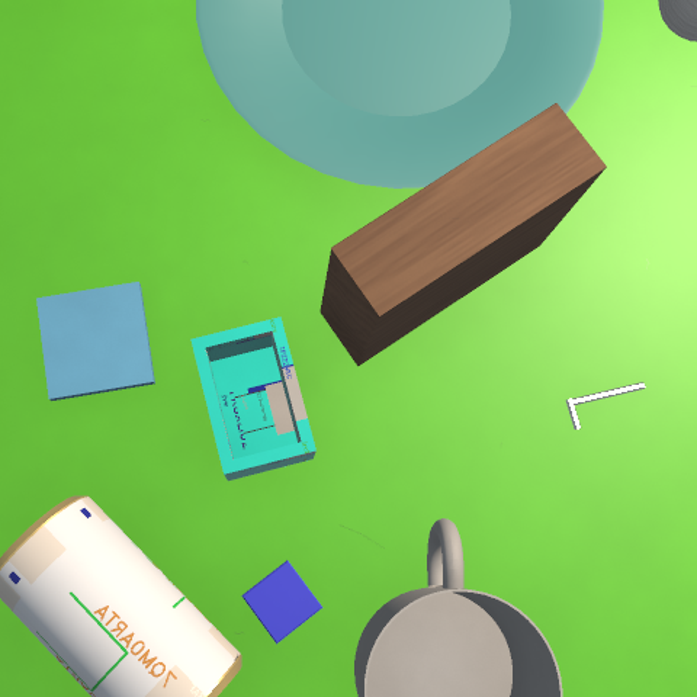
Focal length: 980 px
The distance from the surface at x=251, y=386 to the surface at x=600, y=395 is 0.20 m.
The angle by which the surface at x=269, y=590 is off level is 0 degrees.
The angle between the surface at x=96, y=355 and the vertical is 90 degrees.
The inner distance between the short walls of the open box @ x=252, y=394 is 0.06 m.
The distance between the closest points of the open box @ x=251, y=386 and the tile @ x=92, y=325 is 0.03 m.
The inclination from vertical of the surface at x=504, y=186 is 90 degrees.
